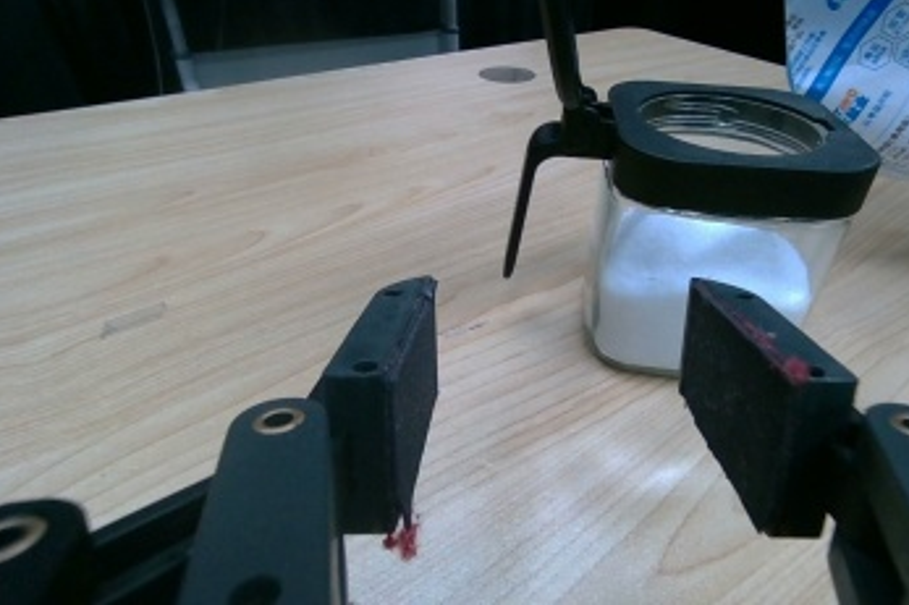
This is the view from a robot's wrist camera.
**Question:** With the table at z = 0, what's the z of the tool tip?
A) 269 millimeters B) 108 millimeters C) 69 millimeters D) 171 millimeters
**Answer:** C)

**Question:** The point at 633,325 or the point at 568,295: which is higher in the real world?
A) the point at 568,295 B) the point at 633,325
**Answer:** B)

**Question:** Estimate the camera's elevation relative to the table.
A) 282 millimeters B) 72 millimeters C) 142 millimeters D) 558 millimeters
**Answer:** C)

